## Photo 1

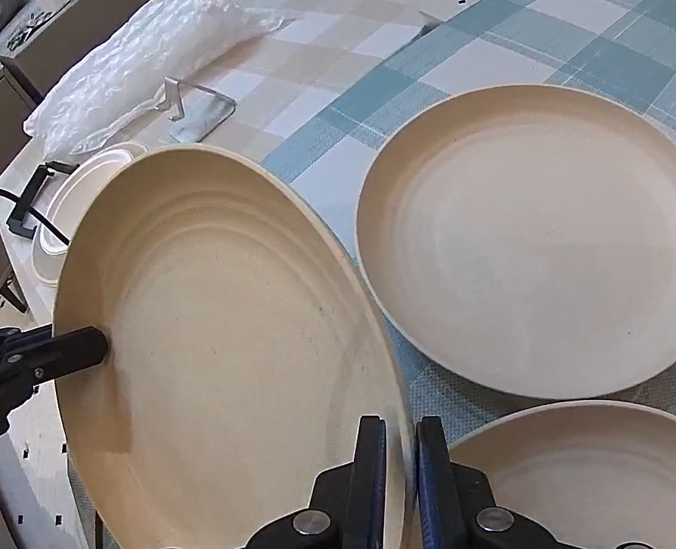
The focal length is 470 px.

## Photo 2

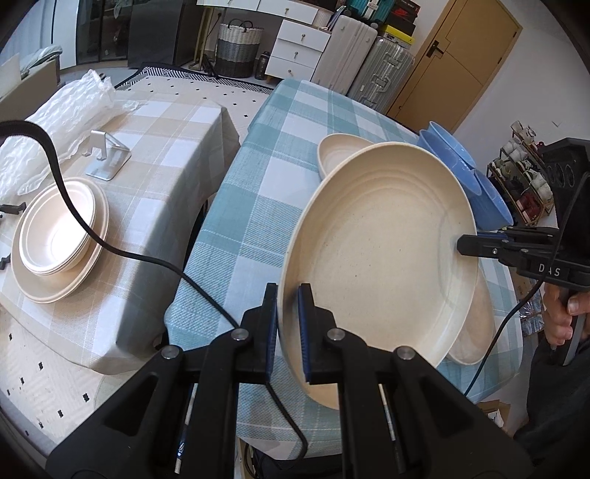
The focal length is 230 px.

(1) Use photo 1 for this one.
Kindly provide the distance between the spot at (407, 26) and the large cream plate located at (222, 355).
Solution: 21.7 inches
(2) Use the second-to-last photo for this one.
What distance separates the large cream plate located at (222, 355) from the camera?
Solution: 6.5 inches
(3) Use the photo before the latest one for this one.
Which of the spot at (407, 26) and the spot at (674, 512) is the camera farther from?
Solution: the spot at (407, 26)
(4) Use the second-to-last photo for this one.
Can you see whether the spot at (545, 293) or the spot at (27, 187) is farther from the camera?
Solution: the spot at (27, 187)
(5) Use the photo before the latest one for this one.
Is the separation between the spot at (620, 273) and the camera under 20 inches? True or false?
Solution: true
